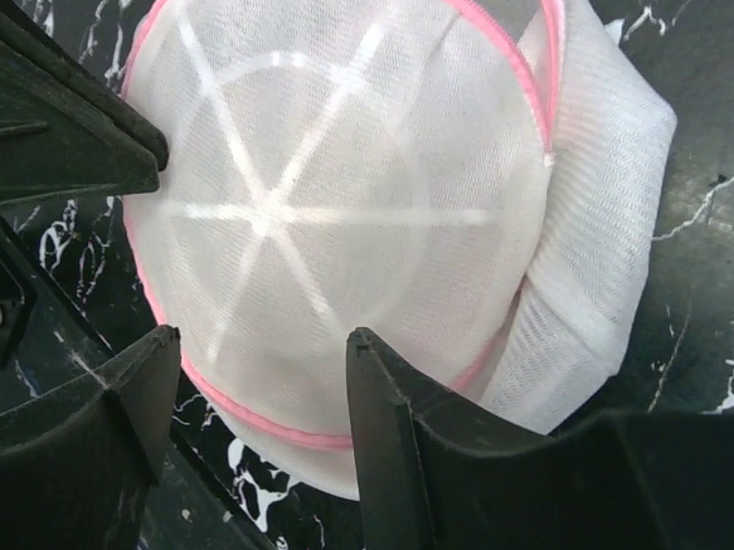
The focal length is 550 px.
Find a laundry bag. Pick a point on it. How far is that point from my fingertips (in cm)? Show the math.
Where the fingertips would meet: at (259, 338), depth ~ 14.9 cm
Laundry bag: at (414, 122), depth ~ 15.1 cm
Ahead = object depth - fingertip depth = 15.1 - 14.9 = 0.2 cm
Right of the fingertips ~ 4.3 cm
Down from the fingertips ~ -5.9 cm
Distance = sqrt(ahead**2 + right**2 + down**2) = sqrt(0.2**2 + 4.3**2 + (-5.9)**2) = 7.3 cm
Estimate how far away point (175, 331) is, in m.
0.140
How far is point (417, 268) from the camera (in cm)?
16.1
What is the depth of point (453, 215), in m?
0.156
